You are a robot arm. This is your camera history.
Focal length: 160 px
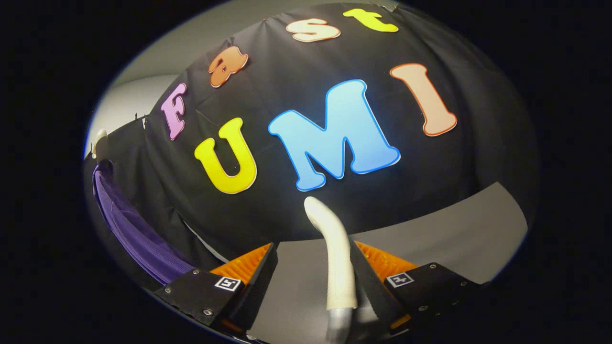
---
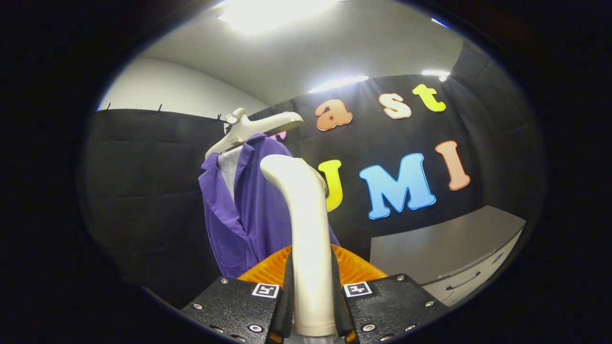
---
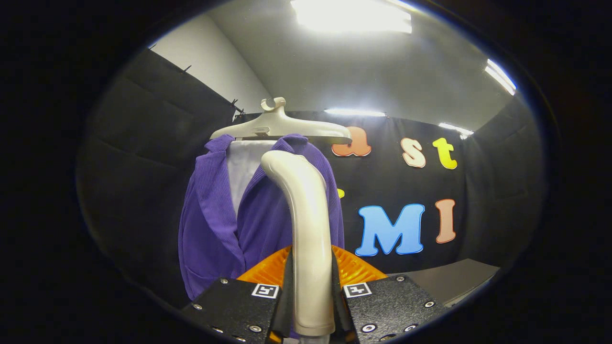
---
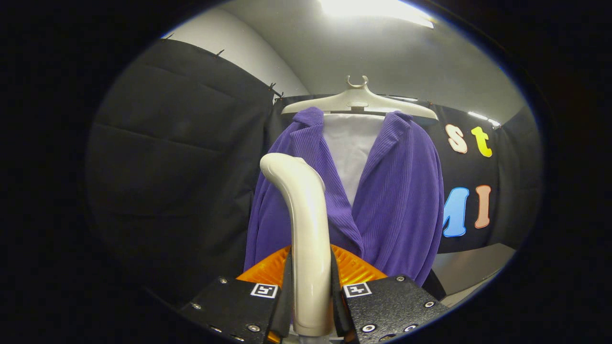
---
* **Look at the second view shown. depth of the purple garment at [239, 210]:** 33.8 centimetres
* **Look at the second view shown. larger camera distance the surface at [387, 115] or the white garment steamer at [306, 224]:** The surface at [387, 115]
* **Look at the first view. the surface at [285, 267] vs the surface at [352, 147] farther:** The surface at [352, 147]
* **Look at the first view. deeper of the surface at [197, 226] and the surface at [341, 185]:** The surface at [197, 226]
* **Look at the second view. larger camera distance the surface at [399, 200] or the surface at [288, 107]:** The surface at [288, 107]
